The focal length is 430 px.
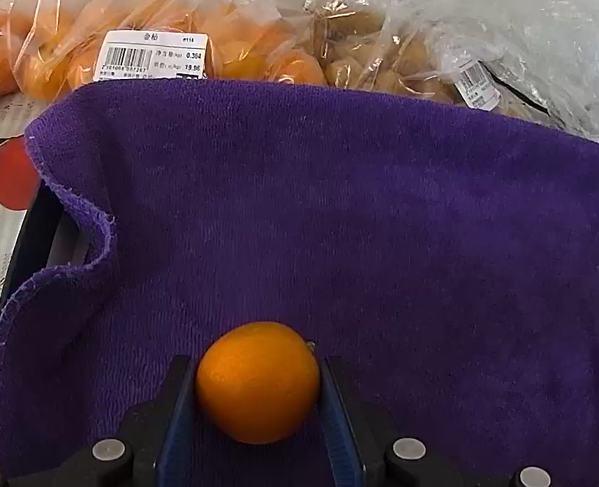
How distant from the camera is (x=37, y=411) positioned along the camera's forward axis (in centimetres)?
9.6

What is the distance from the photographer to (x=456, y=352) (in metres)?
0.15

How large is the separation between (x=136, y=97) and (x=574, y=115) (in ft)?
0.97

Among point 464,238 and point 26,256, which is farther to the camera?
point 464,238

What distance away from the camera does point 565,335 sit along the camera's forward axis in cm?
15.8

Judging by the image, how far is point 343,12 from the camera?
0.22 meters

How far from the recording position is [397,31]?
0.690 ft

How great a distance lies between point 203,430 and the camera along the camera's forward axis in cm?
11.7

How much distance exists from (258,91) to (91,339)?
0.11 metres

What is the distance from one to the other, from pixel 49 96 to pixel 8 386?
0.549ft

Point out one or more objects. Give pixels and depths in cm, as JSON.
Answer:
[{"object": "purple terry towel", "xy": [404, 221], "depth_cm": 17.9}, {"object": "small orange kumquat", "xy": [257, 382], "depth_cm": 10.1}]

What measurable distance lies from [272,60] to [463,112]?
9.4 centimetres

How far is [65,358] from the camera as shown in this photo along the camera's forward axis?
115 mm

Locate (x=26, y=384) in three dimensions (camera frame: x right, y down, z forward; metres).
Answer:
(-0.073, 0.038, 0.095)

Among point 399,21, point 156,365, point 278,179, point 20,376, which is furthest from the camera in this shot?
point 399,21

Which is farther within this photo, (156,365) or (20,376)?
(156,365)

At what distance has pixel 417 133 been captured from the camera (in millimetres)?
182

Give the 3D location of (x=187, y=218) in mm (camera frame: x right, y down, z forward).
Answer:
(-42, -10, 160)
